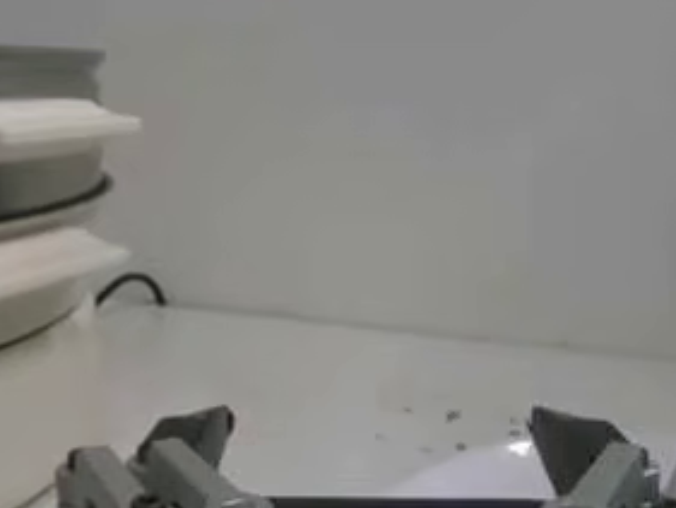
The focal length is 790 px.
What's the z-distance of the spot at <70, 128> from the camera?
32.7 centimetres
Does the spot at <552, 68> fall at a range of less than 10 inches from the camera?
no
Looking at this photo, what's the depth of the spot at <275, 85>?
65.4 centimetres
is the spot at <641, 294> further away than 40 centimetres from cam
yes
